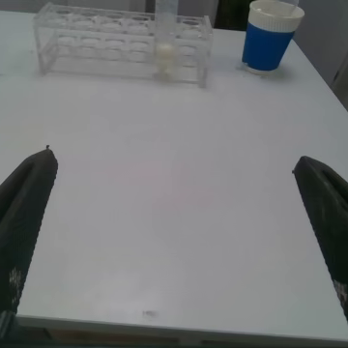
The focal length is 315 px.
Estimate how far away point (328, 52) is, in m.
1.44
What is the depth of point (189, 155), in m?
0.34
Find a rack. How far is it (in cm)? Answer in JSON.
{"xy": [113, 34], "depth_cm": 43.6}
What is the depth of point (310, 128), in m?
0.39
